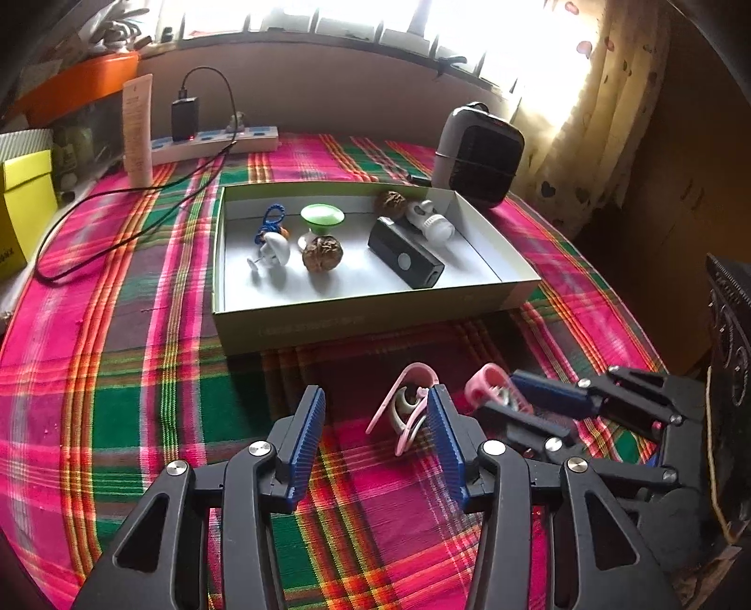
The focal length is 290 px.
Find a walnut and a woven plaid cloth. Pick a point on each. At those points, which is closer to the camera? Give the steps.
Walnut: pixel (324, 253), depth ≈ 18.8 cm
Woven plaid cloth: pixel (147, 388), depth ≈ 12.0 cm
Depths: 12.0 < 18.8
Closer: woven plaid cloth
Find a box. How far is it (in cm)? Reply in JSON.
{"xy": [287, 306], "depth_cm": 13.4}
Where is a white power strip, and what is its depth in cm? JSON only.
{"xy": [256, 138], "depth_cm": 33.5}
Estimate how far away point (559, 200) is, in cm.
69.2
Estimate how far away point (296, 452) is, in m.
0.08
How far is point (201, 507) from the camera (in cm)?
5.8
